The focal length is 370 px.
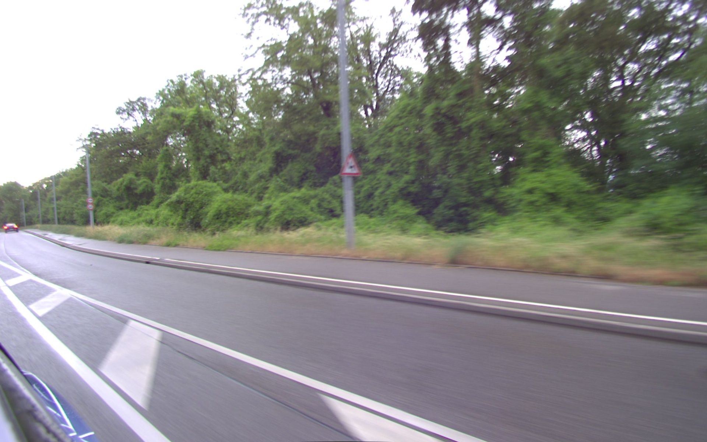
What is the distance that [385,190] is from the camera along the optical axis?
18925mm

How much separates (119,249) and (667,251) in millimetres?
23696

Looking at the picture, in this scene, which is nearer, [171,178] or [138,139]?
[171,178]

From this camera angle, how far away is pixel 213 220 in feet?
66.1

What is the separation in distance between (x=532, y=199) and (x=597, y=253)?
5.94m

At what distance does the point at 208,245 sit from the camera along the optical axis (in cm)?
1677

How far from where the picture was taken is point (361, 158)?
2106 cm

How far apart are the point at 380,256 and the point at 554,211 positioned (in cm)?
685

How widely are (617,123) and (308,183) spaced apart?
625 inches

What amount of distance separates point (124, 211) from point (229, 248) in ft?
121

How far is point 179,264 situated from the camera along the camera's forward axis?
41.8 ft

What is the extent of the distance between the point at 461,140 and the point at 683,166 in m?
7.96

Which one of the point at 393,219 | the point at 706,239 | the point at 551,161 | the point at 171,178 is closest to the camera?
the point at 706,239

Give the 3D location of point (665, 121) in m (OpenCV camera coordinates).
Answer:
(10.00, -3.01, 11.56)

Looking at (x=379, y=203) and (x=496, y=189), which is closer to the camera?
(x=496, y=189)

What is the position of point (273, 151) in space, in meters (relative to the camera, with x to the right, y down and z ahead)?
(-4.47, -3.96, 22.03)

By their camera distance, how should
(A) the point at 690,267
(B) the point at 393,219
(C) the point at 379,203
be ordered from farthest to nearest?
(C) the point at 379,203 → (B) the point at 393,219 → (A) the point at 690,267

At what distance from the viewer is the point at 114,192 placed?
48005 millimetres

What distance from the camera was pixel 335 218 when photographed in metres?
19.1

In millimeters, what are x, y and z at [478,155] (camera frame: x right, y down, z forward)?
(5836, -2793, 16459)

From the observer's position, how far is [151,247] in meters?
20.1

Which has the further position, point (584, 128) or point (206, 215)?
point (206, 215)

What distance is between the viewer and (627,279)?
690cm
